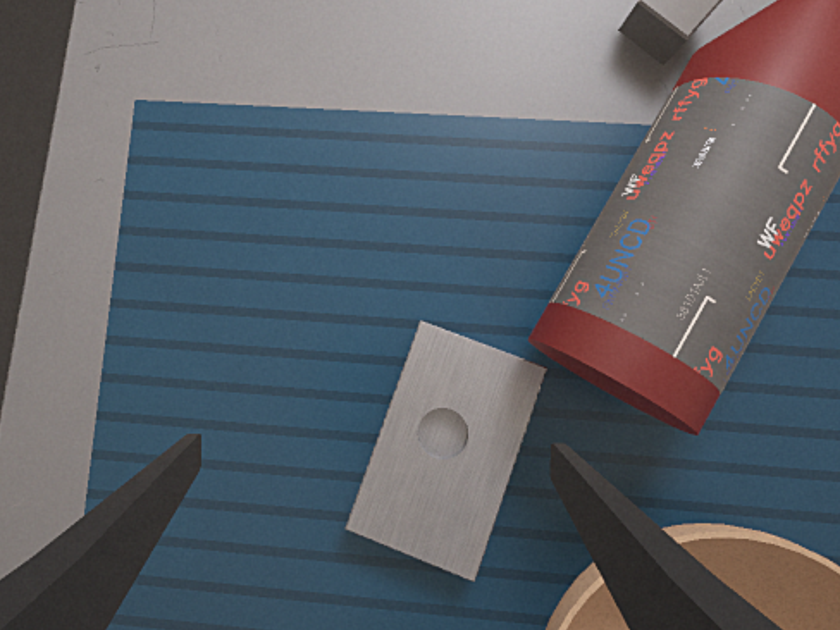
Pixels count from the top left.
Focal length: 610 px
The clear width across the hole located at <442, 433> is 1.9 centimeters.
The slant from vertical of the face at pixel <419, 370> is 90°.
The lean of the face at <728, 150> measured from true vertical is 68°.
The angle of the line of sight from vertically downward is 2°.
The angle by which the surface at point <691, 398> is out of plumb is 60°.
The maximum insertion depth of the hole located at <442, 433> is 0.6 centimeters.
